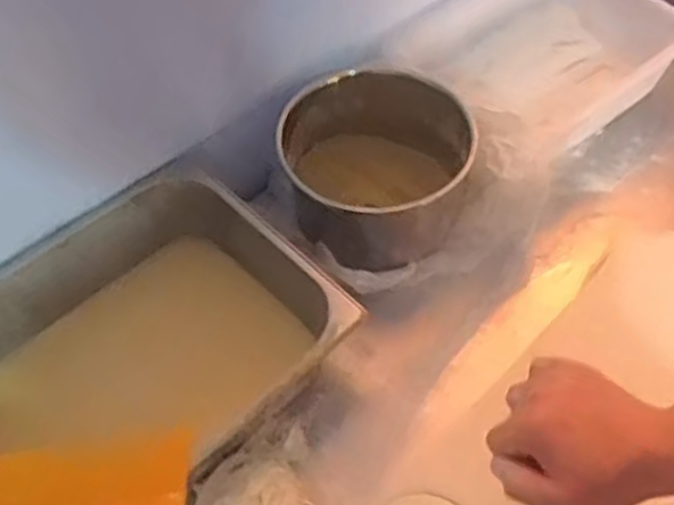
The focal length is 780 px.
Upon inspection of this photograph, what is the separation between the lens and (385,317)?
781mm

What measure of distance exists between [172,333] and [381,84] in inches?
12.86

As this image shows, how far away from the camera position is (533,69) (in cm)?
99.2

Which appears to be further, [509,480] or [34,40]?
[34,40]

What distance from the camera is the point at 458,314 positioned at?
0.780 m

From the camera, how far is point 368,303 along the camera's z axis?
78.5cm

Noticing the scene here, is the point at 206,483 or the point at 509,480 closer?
the point at 509,480

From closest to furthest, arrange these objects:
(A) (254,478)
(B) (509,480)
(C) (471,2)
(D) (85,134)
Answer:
(B) (509,480)
(A) (254,478)
(D) (85,134)
(C) (471,2)

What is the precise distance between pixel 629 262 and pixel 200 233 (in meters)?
0.446

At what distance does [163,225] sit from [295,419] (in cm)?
22.8

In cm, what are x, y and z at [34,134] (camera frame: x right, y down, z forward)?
(-27.8, -10.9, 73.4)

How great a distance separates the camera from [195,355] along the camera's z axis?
29.69 inches

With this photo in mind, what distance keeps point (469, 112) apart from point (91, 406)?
466mm

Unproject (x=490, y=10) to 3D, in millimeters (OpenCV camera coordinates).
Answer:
(200, -315, 1001)

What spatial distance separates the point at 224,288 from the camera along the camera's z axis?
30.47 inches

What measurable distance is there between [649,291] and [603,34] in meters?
0.380

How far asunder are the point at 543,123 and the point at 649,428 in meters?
0.486

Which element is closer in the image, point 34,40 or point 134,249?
point 34,40

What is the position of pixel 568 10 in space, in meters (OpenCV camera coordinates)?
(0.304, -0.317, 1.000)

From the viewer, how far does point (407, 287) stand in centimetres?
79.2

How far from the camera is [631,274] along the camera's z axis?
80.8 cm

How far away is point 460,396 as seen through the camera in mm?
741

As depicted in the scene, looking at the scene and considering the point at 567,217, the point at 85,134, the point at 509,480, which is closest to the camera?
the point at 509,480
